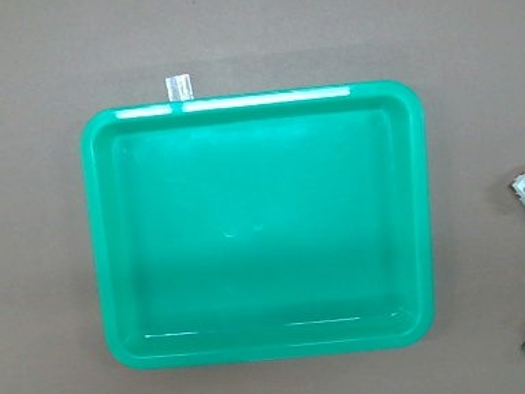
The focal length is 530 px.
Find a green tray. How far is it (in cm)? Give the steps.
Location: (260, 220)
Edge pixels: (93, 242), (426, 210)
Size in pixels = sqrt((426 - 93)**2 + (242 - 210)**2) = 335 px
True size ~ 32.8 cm
Depth = focal length * true size / size in pixels = 530 * 32.8 / 335 = 51.9 cm
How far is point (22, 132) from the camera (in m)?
0.54
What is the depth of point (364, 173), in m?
0.54
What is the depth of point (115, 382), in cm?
57.2
